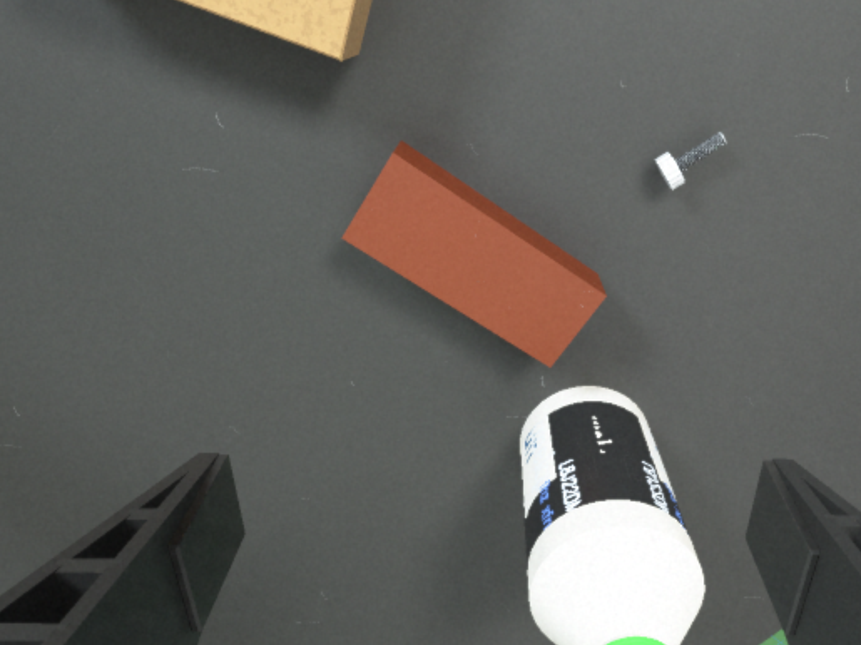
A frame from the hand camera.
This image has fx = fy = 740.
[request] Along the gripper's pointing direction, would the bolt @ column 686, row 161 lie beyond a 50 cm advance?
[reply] no
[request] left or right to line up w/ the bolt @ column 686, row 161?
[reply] right
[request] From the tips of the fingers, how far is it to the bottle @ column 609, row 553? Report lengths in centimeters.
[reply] 15.3 cm
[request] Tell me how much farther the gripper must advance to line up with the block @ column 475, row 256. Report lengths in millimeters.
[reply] 193 mm
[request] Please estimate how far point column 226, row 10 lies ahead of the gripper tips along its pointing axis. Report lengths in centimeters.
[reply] 18.6 cm
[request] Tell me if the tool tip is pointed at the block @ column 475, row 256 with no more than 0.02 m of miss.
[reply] no
